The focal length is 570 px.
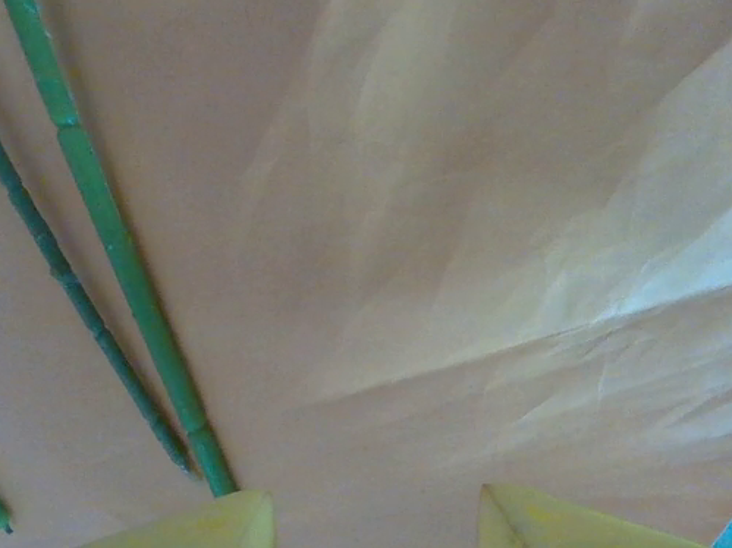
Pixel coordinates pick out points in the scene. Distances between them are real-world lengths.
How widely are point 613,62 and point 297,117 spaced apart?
0.197ft

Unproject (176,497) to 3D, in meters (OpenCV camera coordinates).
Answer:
(-0.051, 0.060, 0.152)

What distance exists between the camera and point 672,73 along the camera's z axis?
0.336 ft

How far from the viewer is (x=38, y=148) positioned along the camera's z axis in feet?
0.412

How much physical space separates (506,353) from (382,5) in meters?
0.075

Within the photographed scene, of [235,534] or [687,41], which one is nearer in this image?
[235,534]

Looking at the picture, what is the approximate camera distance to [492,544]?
8.5 cm

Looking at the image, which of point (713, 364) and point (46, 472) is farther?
point (46, 472)

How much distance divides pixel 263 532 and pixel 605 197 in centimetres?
8.6

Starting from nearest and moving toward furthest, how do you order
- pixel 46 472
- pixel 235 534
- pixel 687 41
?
pixel 235 534
pixel 687 41
pixel 46 472

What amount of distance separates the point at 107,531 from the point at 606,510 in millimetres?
135

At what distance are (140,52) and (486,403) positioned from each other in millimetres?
105

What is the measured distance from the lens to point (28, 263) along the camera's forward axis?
0.445 ft

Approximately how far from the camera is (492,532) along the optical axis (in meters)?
0.085

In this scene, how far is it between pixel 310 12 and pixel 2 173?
0.078 meters

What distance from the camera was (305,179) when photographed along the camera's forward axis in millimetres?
119

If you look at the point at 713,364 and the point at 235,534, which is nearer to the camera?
the point at 235,534

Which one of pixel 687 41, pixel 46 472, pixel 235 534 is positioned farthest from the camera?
pixel 46 472

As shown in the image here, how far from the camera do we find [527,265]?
0.117 metres

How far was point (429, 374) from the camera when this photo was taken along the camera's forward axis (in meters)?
0.128

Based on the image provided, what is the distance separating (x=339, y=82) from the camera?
0.366ft

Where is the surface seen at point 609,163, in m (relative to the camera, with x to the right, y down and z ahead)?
(0.046, -0.021, 0.109)

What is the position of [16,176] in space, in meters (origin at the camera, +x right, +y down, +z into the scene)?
(-0.079, -0.022, 0.128)
